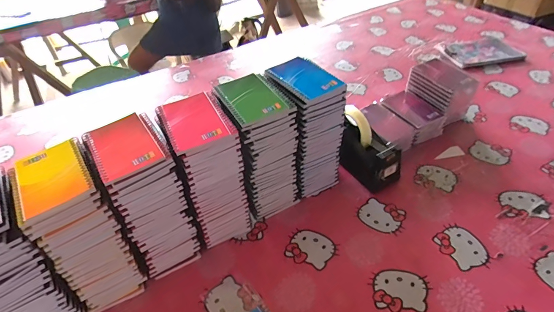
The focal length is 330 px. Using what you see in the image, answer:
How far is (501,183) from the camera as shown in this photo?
0.663 m

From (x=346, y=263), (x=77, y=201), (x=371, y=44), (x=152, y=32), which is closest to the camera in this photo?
(x=77, y=201)

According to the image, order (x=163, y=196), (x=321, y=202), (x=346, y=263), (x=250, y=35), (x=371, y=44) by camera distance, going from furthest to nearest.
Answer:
(x=250, y=35), (x=371, y=44), (x=321, y=202), (x=346, y=263), (x=163, y=196)

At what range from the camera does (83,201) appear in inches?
16.52

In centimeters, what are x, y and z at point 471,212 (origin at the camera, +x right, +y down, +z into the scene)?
(36.6, 10.7, 61.6)

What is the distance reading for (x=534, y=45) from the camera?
43.69 inches

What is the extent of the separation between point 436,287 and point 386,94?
555 mm

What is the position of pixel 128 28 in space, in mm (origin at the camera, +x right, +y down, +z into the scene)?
(-1055, -902, 2312)

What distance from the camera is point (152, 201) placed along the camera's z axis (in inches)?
18.56

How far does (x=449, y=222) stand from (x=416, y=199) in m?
0.071

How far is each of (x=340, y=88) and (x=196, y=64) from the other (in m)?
0.755

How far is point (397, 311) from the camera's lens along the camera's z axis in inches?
19.74

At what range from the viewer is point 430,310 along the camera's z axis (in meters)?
0.499

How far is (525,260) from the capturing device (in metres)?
0.549

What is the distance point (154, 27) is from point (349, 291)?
1.679 m

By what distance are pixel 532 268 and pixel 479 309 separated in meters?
0.130

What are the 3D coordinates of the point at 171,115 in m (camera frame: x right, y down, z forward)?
(-0.165, -0.063, 0.512)

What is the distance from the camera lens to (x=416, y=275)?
53.9 centimetres

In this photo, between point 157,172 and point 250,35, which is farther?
point 250,35

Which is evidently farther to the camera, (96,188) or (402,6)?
(402,6)

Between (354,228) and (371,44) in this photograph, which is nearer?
(354,228)

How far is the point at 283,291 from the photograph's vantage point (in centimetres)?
53.6

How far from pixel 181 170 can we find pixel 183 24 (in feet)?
4.909
